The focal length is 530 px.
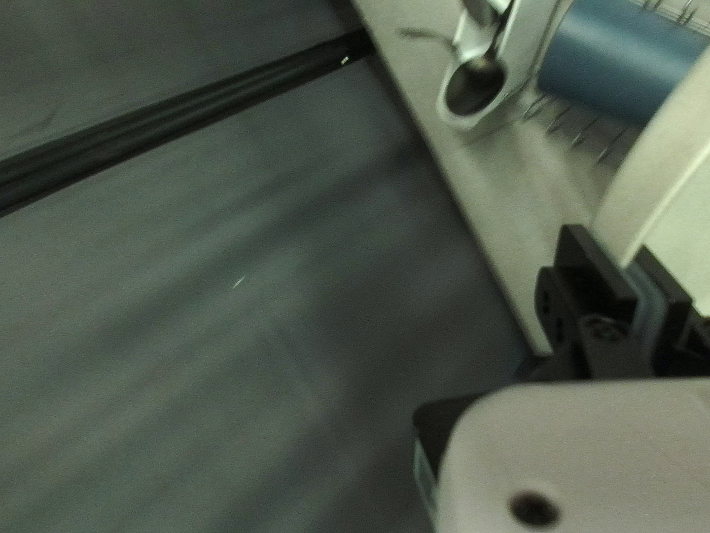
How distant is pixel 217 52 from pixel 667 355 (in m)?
0.61

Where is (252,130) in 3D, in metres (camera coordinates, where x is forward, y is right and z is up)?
(0.613, -0.116, 0.155)

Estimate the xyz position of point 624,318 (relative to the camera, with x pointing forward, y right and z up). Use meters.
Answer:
(0.116, 0.060, -0.012)

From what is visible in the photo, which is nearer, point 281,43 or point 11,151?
point 11,151

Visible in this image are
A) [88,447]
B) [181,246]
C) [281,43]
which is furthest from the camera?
[281,43]

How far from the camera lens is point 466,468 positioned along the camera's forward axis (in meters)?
0.07

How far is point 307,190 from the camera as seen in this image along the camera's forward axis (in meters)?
0.62

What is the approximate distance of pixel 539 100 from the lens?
1.762 feet

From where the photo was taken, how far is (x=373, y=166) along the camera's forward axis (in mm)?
679

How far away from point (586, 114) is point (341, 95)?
0.31 metres

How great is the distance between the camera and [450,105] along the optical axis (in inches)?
16.07

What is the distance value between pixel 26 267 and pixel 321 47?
16.91 inches

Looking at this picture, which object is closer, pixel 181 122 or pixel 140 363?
pixel 140 363

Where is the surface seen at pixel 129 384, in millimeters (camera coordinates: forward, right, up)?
(480, -198, -104)

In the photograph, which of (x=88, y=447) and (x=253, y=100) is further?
(x=253, y=100)

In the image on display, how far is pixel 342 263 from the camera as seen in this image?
2.037ft

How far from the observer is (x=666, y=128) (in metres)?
0.11

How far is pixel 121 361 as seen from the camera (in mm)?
482

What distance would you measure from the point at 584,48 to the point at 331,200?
0.33m

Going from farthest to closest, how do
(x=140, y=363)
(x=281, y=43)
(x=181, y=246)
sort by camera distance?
(x=281, y=43)
(x=181, y=246)
(x=140, y=363)

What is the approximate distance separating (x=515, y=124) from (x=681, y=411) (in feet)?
1.79

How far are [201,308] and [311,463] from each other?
189mm

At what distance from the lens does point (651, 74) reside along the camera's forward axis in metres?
0.38
